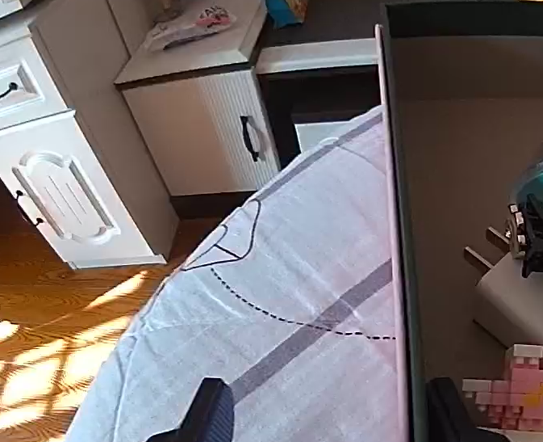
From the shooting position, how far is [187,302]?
0.626 feet

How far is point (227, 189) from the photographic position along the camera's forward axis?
47.03 inches

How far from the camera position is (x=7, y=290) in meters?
1.288

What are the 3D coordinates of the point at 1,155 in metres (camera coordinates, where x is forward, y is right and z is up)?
(0.966, -0.591, 0.151)

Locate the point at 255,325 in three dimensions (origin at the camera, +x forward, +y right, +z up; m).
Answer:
(0.175, -0.006, -0.037)

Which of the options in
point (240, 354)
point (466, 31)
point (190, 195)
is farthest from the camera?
point (190, 195)

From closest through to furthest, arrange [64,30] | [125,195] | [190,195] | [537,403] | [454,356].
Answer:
[537,403], [454,356], [64,30], [125,195], [190,195]

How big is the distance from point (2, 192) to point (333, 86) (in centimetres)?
127.8

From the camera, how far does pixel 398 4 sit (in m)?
0.206

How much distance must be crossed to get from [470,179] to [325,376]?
10.3cm

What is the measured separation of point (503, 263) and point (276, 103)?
0.919 metres

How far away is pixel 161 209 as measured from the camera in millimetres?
1202

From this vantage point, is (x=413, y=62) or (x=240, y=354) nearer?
(x=240, y=354)

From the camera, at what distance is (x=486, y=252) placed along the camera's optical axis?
168mm

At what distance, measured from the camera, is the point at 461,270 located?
6.56 inches

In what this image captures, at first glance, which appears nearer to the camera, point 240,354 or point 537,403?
point 537,403

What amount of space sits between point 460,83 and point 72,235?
1094mm

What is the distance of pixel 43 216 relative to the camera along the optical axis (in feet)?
3.637

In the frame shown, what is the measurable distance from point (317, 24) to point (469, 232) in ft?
3.152

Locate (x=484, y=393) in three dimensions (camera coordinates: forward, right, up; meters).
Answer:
(0.113, 0.054, -0.043)

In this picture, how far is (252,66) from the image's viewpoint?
93.8 cm

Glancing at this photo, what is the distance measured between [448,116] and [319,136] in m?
0.828

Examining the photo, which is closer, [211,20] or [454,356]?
[454,356]
